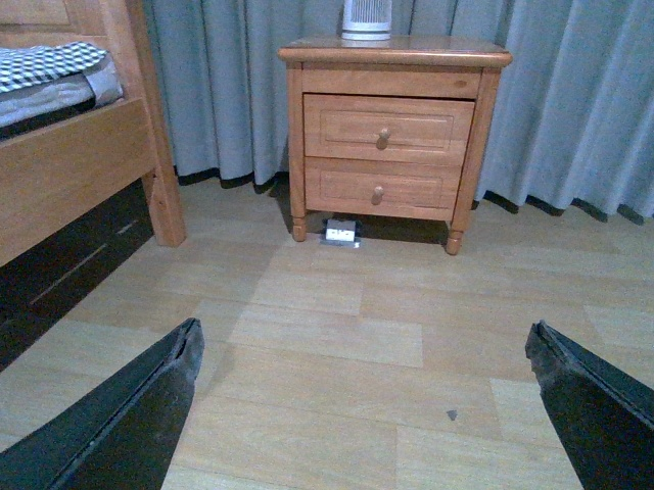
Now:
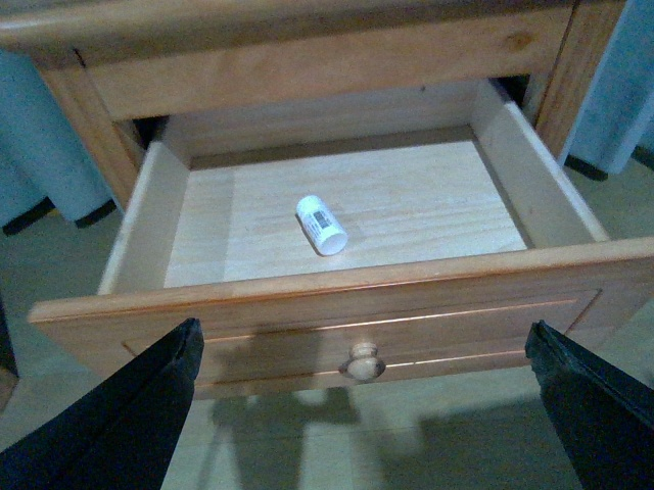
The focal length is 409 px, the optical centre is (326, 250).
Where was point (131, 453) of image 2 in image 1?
on the gripper
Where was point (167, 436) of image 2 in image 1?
on the gripper
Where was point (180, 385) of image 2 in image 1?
on the gripper
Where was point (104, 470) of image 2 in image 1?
on the gripper
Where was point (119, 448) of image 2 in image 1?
on the gripper
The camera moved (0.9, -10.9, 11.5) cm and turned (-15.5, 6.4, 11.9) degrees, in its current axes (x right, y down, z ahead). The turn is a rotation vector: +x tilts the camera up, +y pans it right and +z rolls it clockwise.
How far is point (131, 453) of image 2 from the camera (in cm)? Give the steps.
In image 1: it moves with the camera, so can't triangulate
Depth ≈ 7.2 cm
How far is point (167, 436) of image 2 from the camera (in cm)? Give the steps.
In image 1: it moves with the camera, so can't triangulate
Depth ≈ 8.4 cm
